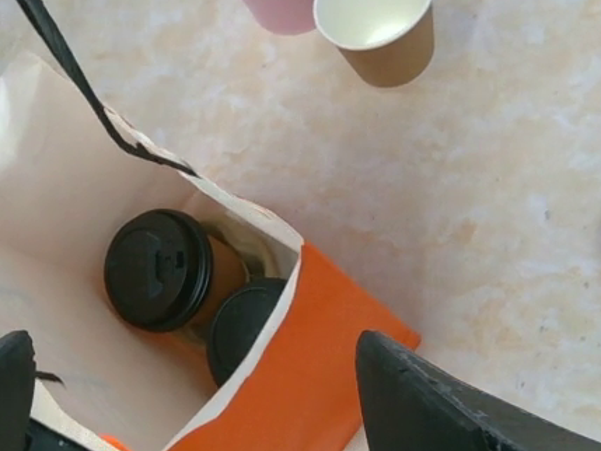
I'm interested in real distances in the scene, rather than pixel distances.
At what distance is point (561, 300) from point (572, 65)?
18.1 centimetres

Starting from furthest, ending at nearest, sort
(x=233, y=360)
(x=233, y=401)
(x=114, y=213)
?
1. (x=114, y=213)
2. (x=233, y=360)
3. (x=233, y=401)

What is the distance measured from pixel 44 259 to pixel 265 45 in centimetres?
31.8

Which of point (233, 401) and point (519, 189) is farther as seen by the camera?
point (519, 189)

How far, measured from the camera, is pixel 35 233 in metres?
0.38

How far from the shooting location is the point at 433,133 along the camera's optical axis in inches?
20.29

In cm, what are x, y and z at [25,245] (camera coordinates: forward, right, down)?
(37.8, -18.1, 1.3)

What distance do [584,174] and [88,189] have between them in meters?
0.35

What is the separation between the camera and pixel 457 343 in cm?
46.0

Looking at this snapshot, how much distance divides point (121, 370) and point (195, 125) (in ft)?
1.09

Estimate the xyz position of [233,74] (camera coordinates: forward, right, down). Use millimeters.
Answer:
(604, -69, -148)

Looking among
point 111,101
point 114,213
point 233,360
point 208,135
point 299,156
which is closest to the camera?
point 233,360

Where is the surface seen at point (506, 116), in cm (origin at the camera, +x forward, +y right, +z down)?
(50.1, 15.6, -8.3)

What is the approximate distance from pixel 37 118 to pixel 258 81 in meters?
0.28

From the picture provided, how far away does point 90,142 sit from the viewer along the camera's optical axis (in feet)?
1.23

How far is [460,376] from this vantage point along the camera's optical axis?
454 mm

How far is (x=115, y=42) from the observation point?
26.58 inches

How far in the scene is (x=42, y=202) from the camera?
37.4cm

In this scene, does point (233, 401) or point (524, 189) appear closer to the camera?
point (233, 401)

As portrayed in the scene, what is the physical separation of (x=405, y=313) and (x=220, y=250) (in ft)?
0.50

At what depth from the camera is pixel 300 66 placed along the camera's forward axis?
22.83 inches

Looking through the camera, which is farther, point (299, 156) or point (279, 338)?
point (299, 156)

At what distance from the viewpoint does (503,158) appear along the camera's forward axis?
0.49 metres
